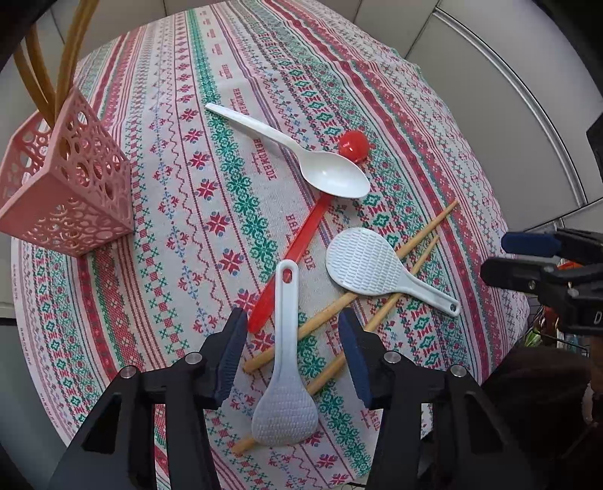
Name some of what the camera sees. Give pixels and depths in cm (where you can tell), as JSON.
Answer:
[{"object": "white spoon", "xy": [320, 166], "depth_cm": 16.3}, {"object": "pink basket", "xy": [72, 189]}, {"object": "table", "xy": [433, 124], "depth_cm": 21.2}]

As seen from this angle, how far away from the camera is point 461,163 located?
0.206 m

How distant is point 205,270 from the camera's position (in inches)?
5.84

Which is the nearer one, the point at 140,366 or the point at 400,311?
the point at 140,366

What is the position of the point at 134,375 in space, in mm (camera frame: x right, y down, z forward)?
(-58, 44, 60)

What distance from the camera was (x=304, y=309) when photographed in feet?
0.502

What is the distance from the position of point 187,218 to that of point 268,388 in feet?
0.422

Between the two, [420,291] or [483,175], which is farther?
[483,175]

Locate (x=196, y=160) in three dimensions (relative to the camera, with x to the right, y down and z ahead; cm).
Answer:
(-7.8, -7.5, 16.2)

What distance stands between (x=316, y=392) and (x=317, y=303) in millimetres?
66

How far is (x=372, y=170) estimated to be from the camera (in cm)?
18.2

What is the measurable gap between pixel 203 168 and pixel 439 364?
10.13 inches

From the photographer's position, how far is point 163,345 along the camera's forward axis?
0.437ft

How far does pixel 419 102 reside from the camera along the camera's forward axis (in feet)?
0.705

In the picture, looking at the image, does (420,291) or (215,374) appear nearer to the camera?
(215,374)

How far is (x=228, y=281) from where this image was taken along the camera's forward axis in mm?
149

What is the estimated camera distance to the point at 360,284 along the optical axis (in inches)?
5.96

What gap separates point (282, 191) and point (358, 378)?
0.133 metres
